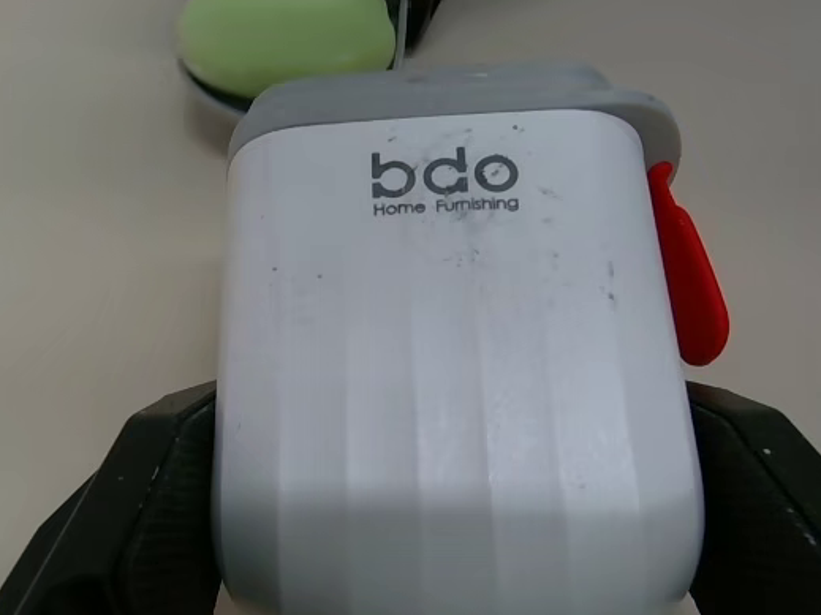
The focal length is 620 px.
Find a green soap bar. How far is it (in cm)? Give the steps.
Location: (250, 37)
Opposite edges: (179, 40), (394, 40)
Span in the image = 394 − 179 = 215 px
True span ≈ 4.9 cm
Depth = focal length × true span / span in the image = 620 × 4.9 / 215 = 14.1 cm
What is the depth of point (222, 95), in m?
0.143
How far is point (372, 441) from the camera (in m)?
0.070
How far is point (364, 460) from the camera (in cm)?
6.9
